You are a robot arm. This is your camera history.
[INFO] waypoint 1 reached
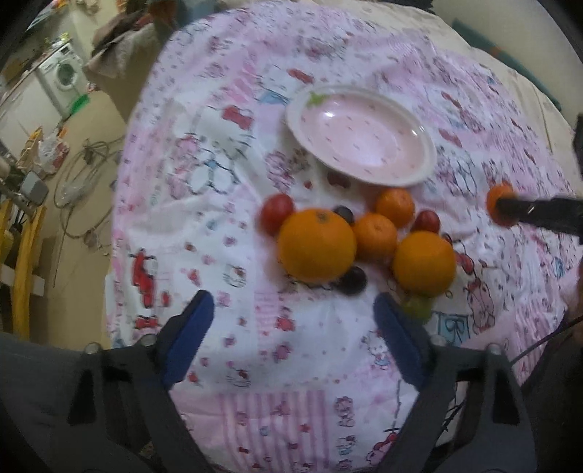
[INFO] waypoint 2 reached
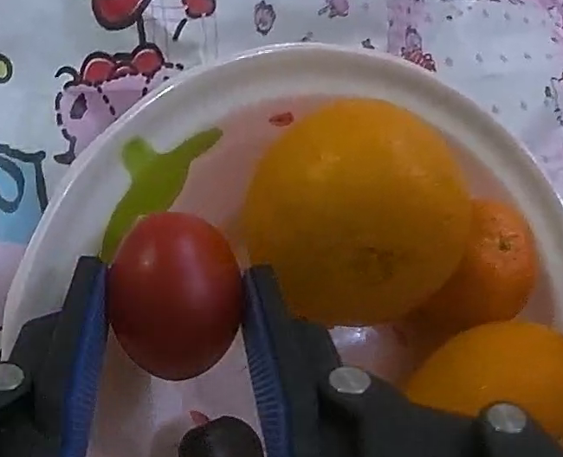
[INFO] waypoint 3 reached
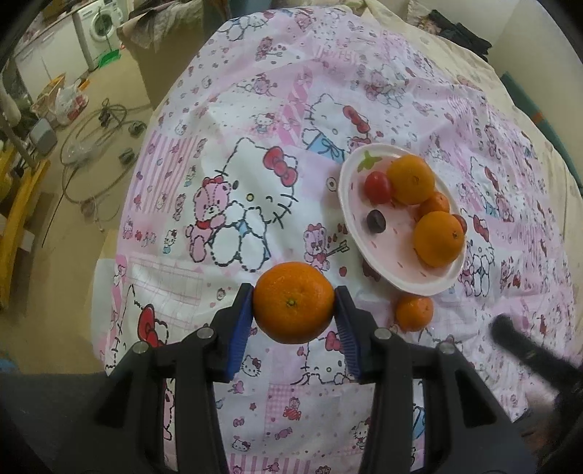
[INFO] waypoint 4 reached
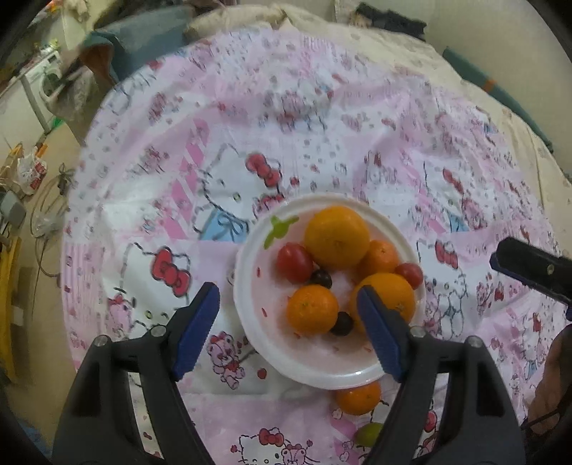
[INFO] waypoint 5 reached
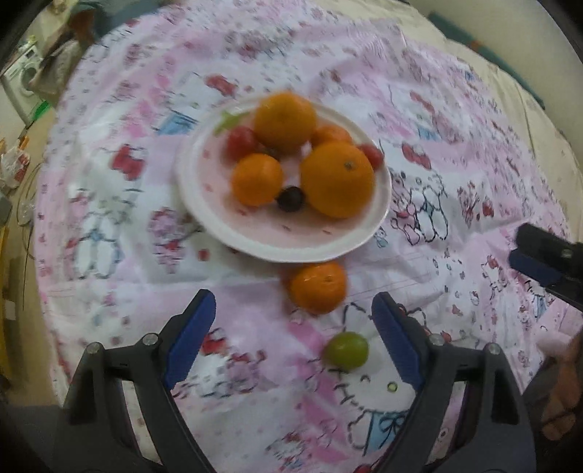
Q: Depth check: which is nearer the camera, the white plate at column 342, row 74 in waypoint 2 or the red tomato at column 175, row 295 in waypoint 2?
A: The closer one is the red tomato.
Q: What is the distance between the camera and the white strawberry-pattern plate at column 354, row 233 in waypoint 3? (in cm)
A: The camera is 20.2 centimetres from the white strawberry-pattern plate at column 354, row 233 in waypoint 3.
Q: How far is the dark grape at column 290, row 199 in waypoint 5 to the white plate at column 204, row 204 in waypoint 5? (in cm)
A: Somewhere around 7.0 centimetres.
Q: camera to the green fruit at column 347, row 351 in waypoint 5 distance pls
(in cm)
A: The depth is 14.1 centimetres.
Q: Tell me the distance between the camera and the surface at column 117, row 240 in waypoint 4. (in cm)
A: Depth: 17.5 centimetres.
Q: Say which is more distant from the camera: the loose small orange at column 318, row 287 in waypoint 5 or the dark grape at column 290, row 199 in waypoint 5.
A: The dark grape is the more distant one.
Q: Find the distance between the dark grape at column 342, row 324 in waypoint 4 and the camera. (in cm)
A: Roughly 18.3 centimetres from the viewpoint.
